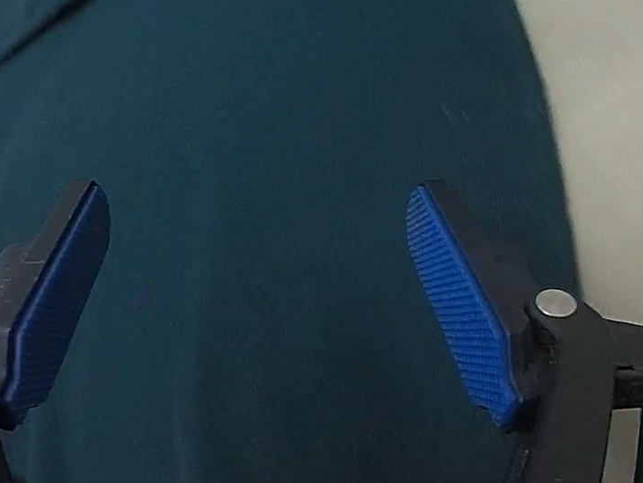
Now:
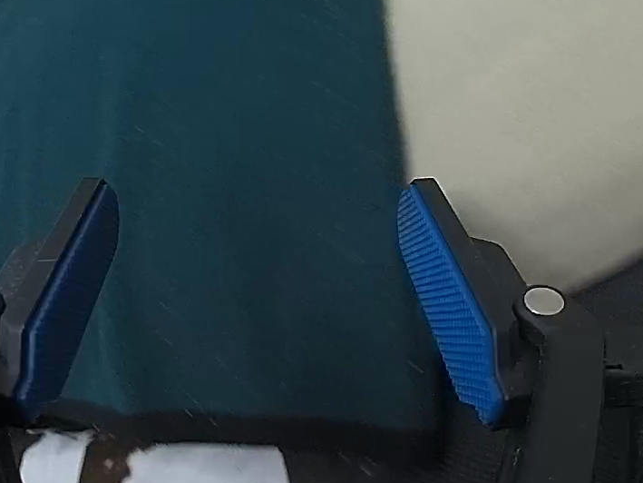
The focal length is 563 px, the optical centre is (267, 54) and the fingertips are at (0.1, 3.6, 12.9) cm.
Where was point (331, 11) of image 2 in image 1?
[490, 146]
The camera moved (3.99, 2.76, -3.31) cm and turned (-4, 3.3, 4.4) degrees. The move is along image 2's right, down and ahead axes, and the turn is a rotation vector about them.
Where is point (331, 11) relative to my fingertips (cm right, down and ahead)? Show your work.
In image 1: (490, 146)
Lens distortion: too large to triangulate
Depth ≈ 20.6 cm
Right of the camera = (x - centre x) * depth / focal length = (331 - 267) * 20.6 / 563 = 2.3 cm
Down from the camera = (y - centre y) * depth / focal length = (11 - 54) * 20.6 / 563 = -1.6 cm
From the fingertips = (right, down, depth) - fingertips = (2.3, -1.6, 20.6) - (0.1, 3.6, 12.9) = (2.2, -5.2, 7.7) cm
Between the fingers? no
